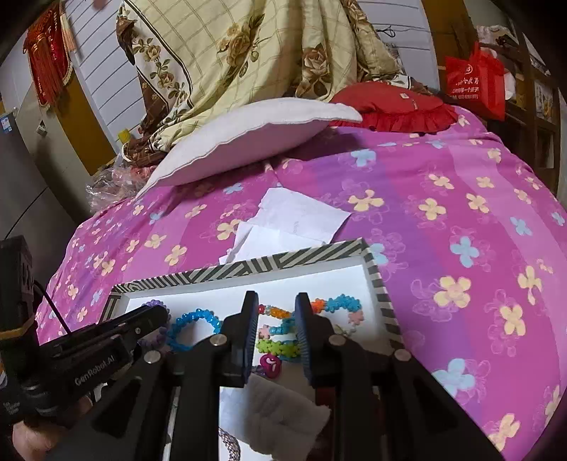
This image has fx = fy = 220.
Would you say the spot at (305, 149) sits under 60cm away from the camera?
Yes.
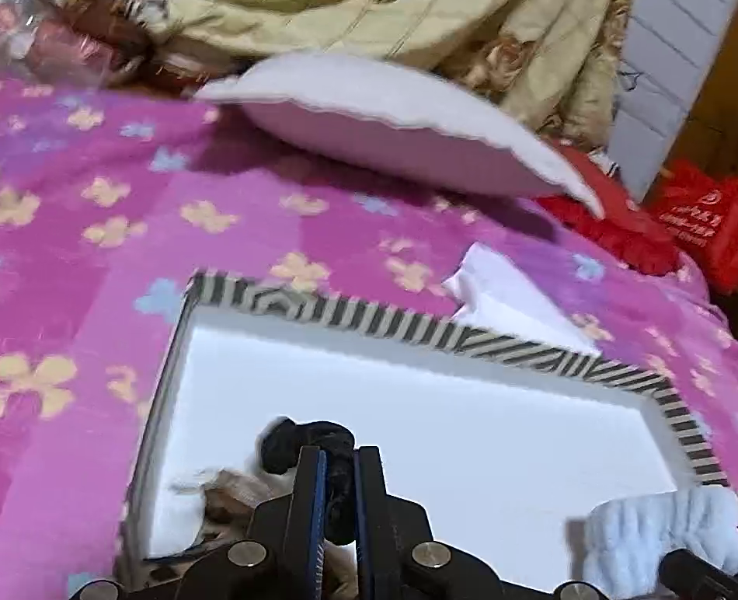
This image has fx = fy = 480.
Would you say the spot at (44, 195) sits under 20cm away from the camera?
No.
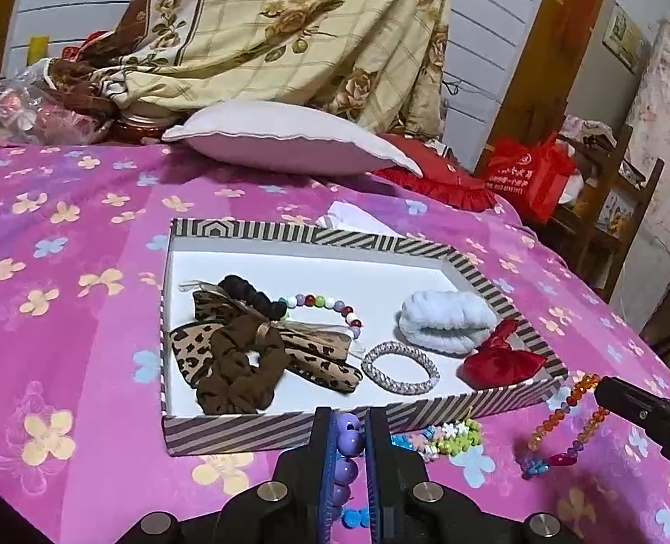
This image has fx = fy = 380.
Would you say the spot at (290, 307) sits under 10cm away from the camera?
No.
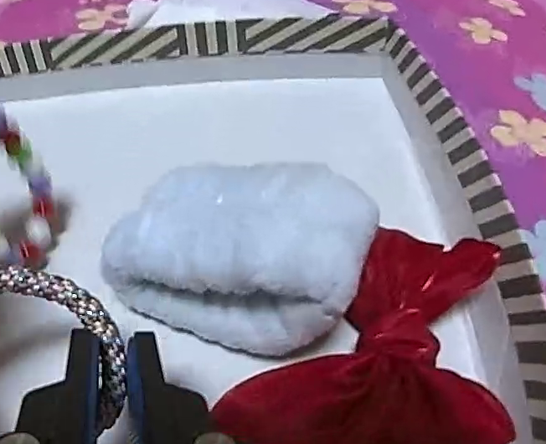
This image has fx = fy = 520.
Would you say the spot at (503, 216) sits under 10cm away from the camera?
No.
